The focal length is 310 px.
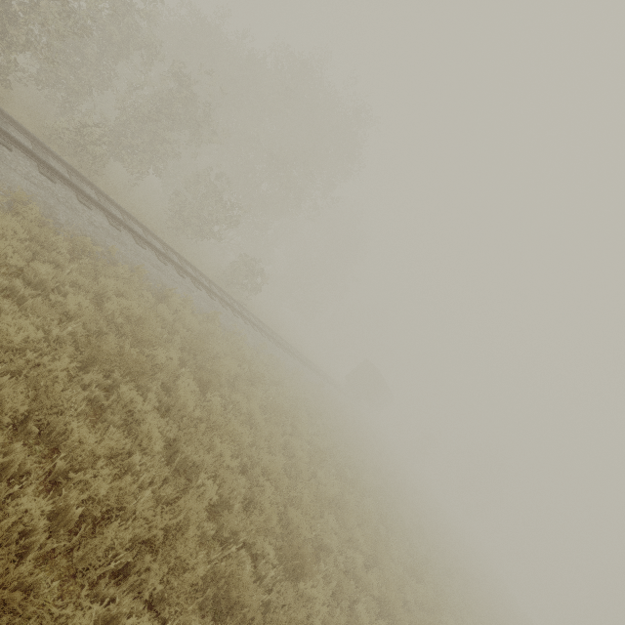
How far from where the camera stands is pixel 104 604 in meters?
3.00

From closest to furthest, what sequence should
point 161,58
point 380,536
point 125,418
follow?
point 125,418, point 380,536, point 161,58

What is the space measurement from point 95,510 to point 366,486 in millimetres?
13146

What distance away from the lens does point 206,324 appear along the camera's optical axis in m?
11.4

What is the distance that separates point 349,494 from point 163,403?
8.25m

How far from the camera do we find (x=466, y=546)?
31.8 meters

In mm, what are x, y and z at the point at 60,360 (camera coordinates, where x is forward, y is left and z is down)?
(4273, 3452, 661)

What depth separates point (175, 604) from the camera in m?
3.46

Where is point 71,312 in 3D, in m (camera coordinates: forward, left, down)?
(5.36, 4.13, 0.01)

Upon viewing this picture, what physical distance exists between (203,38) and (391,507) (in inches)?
1201

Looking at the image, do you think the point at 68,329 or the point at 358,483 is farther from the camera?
the point at 358,483

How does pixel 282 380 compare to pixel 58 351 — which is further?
pixel 282 380

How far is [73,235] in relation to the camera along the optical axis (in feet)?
25.2

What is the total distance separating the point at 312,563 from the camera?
555 centimetres

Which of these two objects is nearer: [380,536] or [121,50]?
[380,536]

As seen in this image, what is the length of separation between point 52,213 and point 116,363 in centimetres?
469

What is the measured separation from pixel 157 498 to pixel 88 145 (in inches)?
532

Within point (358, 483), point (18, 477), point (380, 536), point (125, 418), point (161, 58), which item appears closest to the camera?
point (18, 477)

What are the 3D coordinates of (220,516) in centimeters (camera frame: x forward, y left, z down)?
(552, 163, 359)

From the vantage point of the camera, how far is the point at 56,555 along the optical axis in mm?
3113
